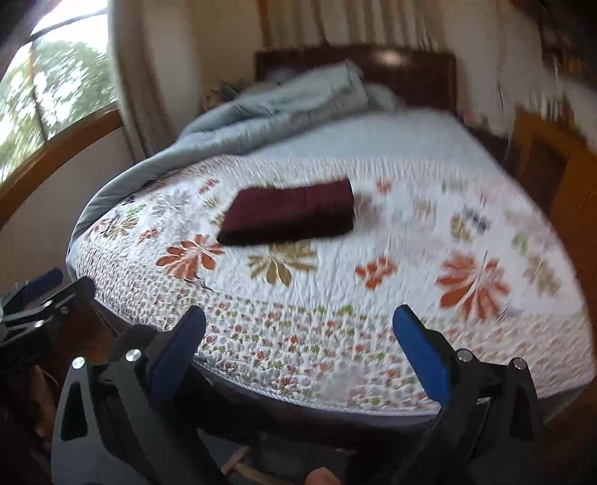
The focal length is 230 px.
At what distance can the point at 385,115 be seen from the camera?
121.7 centimetres

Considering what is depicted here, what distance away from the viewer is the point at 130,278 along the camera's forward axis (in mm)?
450

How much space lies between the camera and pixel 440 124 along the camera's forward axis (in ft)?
3.606

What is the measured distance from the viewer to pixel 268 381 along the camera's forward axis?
11.83 inches

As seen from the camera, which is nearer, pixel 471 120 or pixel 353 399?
pixel 353 399

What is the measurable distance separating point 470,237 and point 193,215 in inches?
28.95

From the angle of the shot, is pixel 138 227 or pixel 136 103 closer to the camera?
pixel 138 227

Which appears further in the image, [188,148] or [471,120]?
[471,120]

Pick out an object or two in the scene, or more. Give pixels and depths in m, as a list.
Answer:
- pants (291, 213): 0.497 m

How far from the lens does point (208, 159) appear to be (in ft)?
2.918

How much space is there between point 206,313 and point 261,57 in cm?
224.6

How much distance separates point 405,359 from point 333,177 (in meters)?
0.580

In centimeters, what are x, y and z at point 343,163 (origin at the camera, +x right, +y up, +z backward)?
(15.7, 29.3, -77.6)

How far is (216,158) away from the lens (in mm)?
892

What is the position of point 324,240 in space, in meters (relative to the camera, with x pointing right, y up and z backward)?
(0.052, 0.010, -0.484)

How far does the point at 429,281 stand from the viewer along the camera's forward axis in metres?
0.369

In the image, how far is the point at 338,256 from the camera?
1.465ft

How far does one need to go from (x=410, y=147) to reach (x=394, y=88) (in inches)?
41.87
